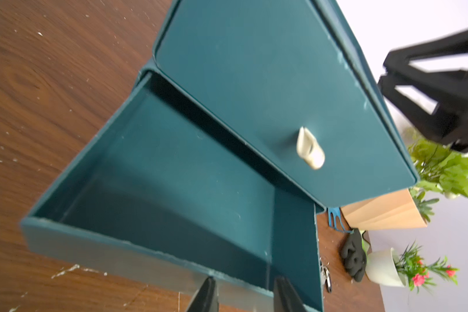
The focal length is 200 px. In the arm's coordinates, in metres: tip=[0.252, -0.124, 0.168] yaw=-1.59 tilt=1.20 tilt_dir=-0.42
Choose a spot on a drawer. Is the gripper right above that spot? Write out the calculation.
Drawer: at (165, 191)
Going straight down, the gripper lands at: (130, 290)
Error right in the image ≈ -0.023 m (as if seen from straight overhead; perspective puts the point's pixel right of the landing spot)
Error up in the image ≈ 0.058 m
Image right, in the arm's axes = (cos(yaw), sin(yaw)) = (cos(-1.59), sin(-1.59)) = (-0.019, -1.000)
Image up, in the arm's axes = (-sin(yaw), cos(yaw)) = (1.000, -0.019)
Move = error right × image right + error up × image up = -0.023 × (-0.019, -1.000) + 0.058 × (1.000, -0.019) = (0.058, 0.022) m
Target = tip + move = (0.252, -0.124) + (0.058, 0.022) = (0.310, -0.102) m
Distance to move = √(0.058² + 0.022²) = 0.062 m
Lined up (within 0.02 m)? 0.062 ≥ 0.02, so no
